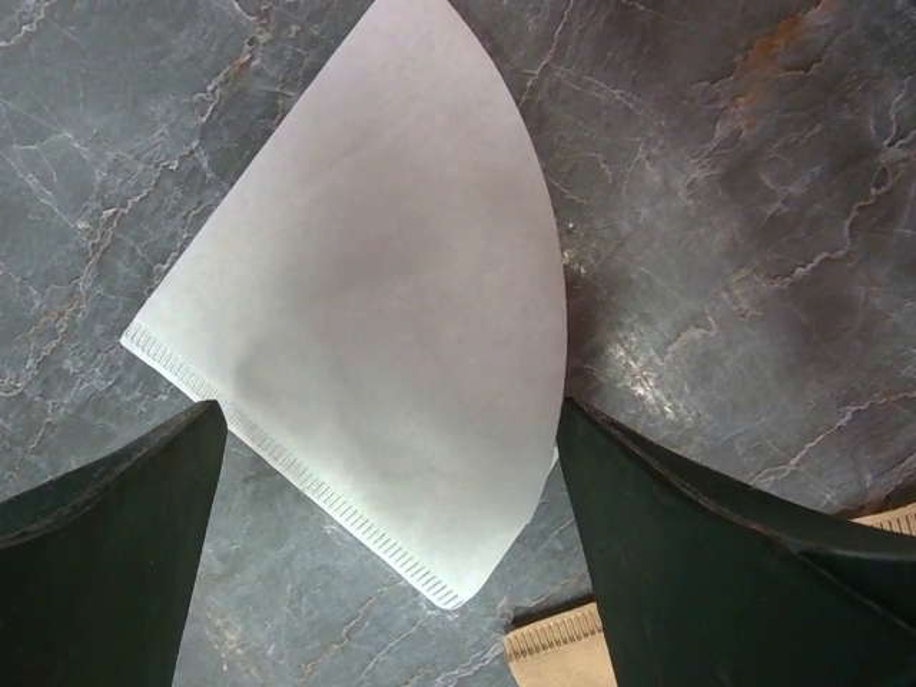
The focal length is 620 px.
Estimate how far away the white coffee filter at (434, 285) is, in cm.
15.8
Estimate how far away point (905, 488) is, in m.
0.150
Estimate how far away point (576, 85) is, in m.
0.143
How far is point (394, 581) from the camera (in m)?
0.170
